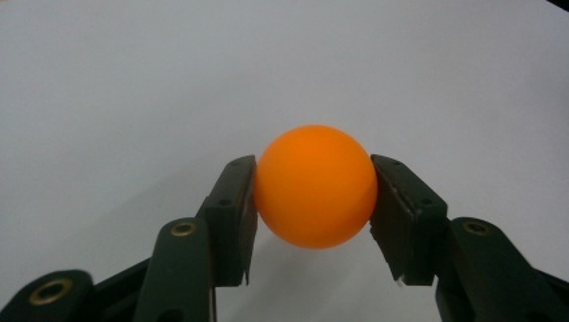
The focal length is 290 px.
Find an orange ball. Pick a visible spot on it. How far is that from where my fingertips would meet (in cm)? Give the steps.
Where the fingertips would meet: at (309, 180), depth ≈ 11.4 cm
Orange ball: at (314, 192), depth ≈ 6.9 cm
Ahead = object depth - fingertip depth = 6.9 - 11.4 = -4.5 cm
Right of the fingertips ≈ -0.3 cm
Down from the fingertips ≈ 0.0 cm
Total distance = sqrt(ahead^2 + right^2 + down^2) = sqrt((-4.5)^2 + (-0.3)^2 + 0.0^2) = 4.5 cm
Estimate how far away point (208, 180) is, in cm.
15.9
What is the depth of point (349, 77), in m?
0.222
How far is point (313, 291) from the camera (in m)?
0.138
